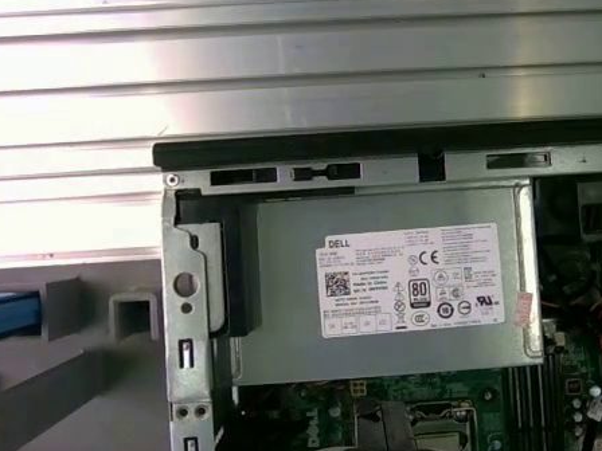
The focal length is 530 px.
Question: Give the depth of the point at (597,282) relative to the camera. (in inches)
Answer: about 13.9 inches

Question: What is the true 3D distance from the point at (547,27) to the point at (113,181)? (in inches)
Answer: about 13.2 inches

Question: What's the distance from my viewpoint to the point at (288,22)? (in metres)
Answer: about 0.385 metres

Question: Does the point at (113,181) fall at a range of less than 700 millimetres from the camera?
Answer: yes

